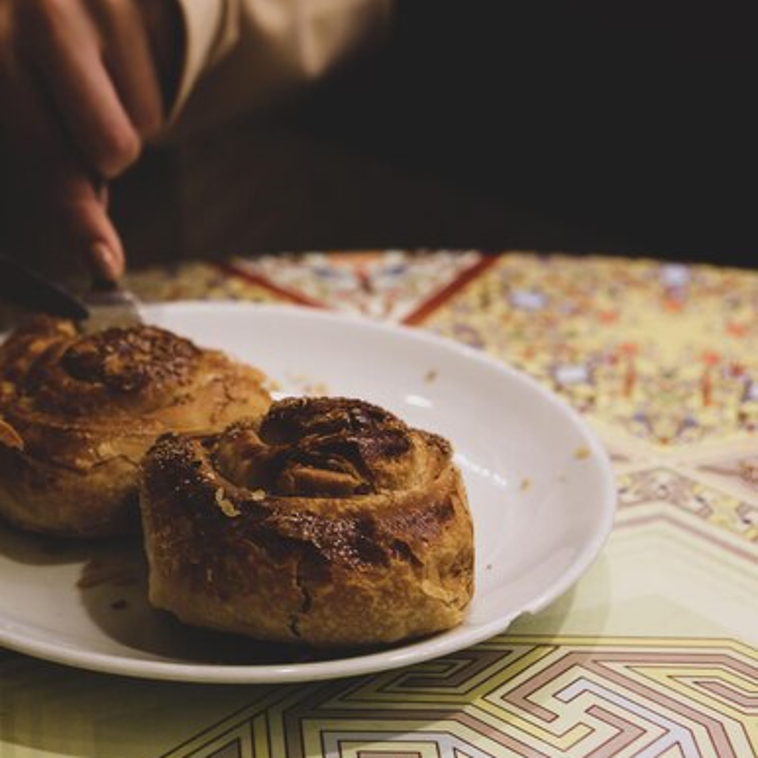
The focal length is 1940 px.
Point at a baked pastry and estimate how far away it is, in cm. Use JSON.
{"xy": [311, 525], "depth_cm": 45.5}
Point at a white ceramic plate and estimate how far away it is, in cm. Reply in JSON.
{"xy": [107, 580], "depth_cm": 50.6}
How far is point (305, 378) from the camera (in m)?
0.604
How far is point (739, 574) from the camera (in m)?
0.512
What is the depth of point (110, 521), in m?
0.518
